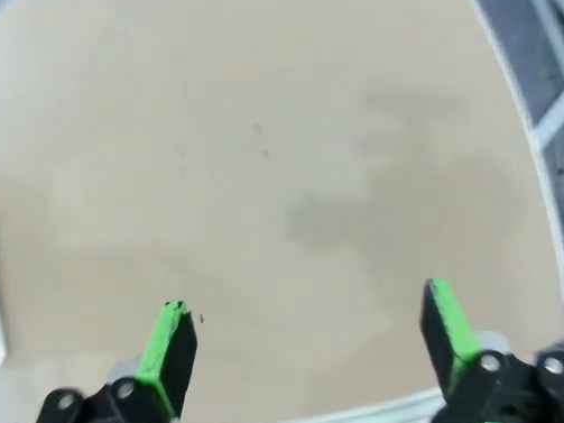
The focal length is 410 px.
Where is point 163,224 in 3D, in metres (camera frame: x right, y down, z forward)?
(-0.121, 0.014, 0.403)

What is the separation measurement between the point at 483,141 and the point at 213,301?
310 millimetres

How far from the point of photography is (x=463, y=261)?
0.366m

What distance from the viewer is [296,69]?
0.363m

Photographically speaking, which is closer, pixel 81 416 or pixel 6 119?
pixel 81 416

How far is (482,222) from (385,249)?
0.328 feet

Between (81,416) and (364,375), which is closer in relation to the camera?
(81,416)

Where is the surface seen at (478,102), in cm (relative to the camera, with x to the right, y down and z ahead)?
(18.6, -10.0, 34.3)

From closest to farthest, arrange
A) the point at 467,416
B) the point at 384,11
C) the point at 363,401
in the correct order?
the point at 467,416
the point at 384,11
the point at 363,401

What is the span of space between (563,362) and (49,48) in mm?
519

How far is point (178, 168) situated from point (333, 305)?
20.4 centimetres

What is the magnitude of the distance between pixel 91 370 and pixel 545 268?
0.535 metres

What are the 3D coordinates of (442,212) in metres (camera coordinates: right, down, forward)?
(0.151, 0.002, 0.363)

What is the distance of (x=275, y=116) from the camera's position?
1.220 ft

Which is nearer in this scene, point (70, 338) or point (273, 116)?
point (273, 116)

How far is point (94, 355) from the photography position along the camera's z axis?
44.1 centimetres

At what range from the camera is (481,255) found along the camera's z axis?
36.2 centimetres

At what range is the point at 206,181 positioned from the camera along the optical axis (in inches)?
15.35

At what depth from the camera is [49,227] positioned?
0.426 m

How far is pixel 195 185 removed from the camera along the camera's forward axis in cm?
39.2

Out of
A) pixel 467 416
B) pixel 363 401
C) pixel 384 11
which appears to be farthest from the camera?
pixel 363 401

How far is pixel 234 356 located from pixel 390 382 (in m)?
0.168

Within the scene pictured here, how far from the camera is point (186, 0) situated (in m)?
0.366
